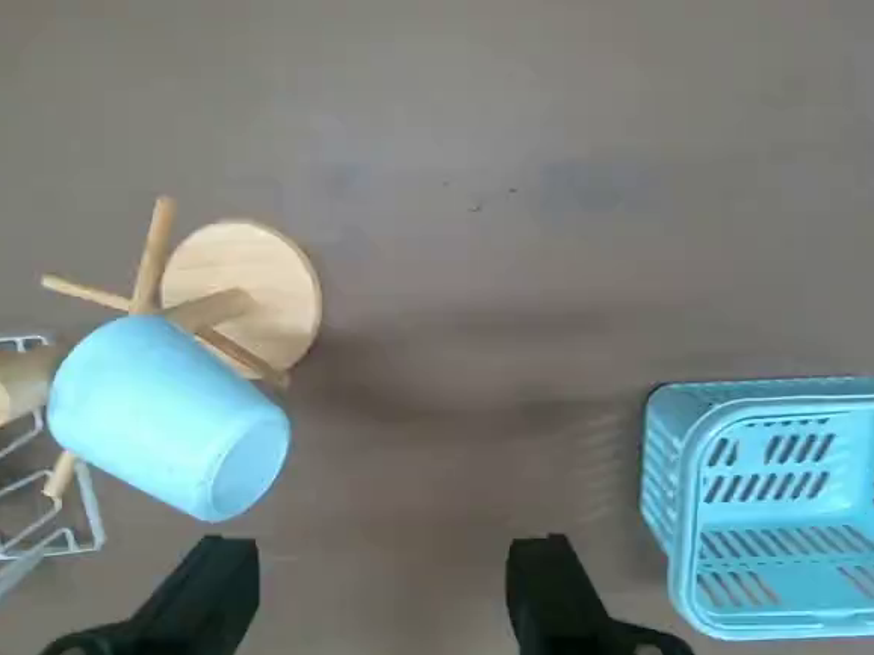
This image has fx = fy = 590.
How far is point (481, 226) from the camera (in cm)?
54.2
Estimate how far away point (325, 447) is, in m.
0.591
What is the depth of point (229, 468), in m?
0.246
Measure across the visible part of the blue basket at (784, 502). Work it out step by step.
True span ≈ 23.2 cm
Opposite edges: (771, 380), (771, 639)
Span in pixels = 639 - 380 = 259 px
